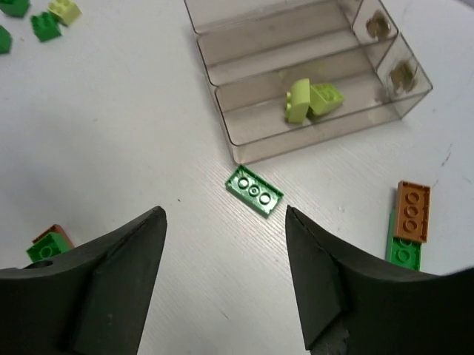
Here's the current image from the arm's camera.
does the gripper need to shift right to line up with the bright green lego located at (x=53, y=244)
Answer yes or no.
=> no
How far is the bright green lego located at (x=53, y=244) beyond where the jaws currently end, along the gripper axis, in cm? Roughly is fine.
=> 6 centimetres from the fingertips.
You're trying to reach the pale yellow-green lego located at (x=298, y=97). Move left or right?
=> From what I can see, right.
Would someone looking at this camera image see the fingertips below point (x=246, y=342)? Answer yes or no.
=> No.
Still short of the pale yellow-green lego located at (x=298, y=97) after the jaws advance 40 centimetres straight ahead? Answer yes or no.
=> no
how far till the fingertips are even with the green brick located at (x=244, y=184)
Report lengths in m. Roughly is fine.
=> The green brick located at (x=244, y=184): 0.14 metres.
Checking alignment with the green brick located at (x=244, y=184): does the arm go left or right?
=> Right!
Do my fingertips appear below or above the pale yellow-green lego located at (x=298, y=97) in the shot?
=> In the shot, the fingertips are below the pale yellow-green lego located at (x=298, y=97).
